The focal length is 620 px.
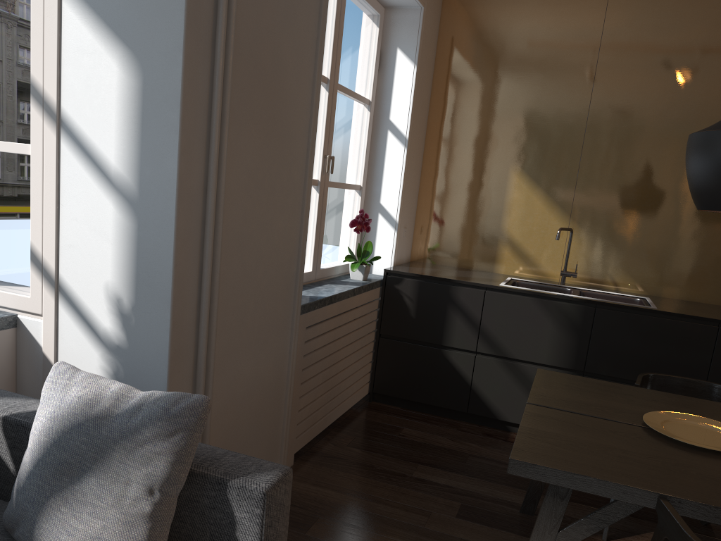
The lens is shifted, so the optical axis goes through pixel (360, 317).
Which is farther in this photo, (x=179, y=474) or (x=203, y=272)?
(x=203, y=272)

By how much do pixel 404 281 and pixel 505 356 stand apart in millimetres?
769

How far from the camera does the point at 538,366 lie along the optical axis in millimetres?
3717

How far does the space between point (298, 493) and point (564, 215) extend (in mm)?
2608

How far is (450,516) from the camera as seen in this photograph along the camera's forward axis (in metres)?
2.74

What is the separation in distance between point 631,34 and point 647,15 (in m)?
0.14

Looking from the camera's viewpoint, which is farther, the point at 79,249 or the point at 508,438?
the point at 508,438

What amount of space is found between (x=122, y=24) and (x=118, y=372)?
3.51 feet

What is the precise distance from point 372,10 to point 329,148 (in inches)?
409

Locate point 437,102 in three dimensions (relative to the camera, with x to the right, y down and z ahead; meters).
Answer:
(0.54, -1.50, 4.35)

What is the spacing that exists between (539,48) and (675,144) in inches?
41.7

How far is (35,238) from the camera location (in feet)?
6.78

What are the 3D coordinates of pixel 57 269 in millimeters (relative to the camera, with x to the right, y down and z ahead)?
(-1004, -159, 2062)

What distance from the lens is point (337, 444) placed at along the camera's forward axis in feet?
11.1

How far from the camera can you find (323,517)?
8.58ft

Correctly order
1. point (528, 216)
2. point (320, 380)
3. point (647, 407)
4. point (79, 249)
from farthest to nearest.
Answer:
point (528, 216) → point (320, 380) → point (647, 407) → point (79, 249)

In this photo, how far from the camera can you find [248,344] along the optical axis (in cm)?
245

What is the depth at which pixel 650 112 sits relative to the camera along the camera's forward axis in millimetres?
3917

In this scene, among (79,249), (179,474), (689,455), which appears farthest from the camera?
(79,249)

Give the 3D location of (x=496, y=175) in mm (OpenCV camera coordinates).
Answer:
(938, -975, 4288)

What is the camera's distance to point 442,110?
434cm

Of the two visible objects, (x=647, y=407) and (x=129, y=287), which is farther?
(x=647, y=407)

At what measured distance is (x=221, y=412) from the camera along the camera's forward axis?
2.33 metres
